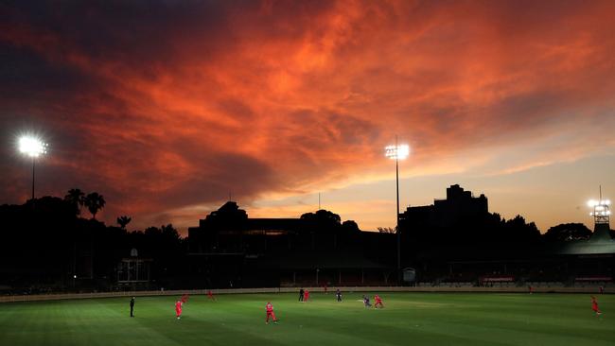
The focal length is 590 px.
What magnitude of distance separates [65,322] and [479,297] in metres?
45.5

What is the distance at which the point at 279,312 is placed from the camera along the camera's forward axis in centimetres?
4778

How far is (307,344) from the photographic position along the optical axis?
2839 centimetres

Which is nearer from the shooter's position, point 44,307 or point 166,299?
point 44,307

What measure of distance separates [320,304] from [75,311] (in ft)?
72.8

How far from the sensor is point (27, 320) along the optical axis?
4256 centimetres

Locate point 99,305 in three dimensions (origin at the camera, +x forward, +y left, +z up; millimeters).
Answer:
(59281, 20820, -13327)

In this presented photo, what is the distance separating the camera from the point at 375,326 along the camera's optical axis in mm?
36062

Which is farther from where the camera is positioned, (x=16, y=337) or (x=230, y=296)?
(x=230, y=296)

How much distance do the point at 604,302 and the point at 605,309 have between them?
346 inches

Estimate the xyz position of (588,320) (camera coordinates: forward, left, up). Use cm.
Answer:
(3931, -1865, -978)

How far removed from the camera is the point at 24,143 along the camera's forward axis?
6731cm

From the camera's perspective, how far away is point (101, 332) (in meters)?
34.4

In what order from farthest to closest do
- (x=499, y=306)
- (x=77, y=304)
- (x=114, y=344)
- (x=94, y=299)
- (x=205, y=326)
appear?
(x=94, y=299)
(x=77, y=304)
(x=499, y=306)
(x=205, y=326)
(x=114, y=344)

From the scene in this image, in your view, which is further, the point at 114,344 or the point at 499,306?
the point at 499,306

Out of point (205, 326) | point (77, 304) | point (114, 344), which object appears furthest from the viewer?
point (77, 304)

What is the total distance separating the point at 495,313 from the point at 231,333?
2196 cm

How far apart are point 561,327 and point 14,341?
30372 mm

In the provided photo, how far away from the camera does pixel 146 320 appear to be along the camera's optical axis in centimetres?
4156

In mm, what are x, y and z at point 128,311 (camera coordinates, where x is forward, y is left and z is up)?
(50844, 15416, -11918)

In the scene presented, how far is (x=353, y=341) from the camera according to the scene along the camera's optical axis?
29.1 meters

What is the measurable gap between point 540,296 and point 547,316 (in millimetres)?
29296

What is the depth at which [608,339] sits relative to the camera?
28953mm
